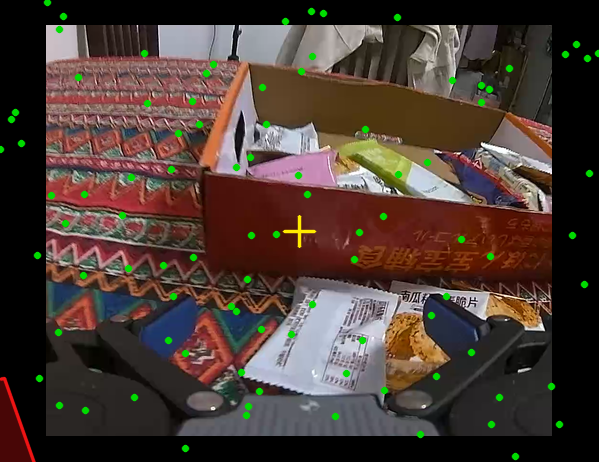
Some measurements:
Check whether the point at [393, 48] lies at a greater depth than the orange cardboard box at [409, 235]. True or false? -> true
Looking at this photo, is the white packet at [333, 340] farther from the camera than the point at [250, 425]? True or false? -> true
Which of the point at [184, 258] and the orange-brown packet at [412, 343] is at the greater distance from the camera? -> the point at [184, 258]
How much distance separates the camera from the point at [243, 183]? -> 17.2 cm
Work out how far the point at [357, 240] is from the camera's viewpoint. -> 20.0 cm
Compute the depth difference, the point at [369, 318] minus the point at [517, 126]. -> -18.4 cm
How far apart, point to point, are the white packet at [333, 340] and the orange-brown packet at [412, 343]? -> 4.4 cm
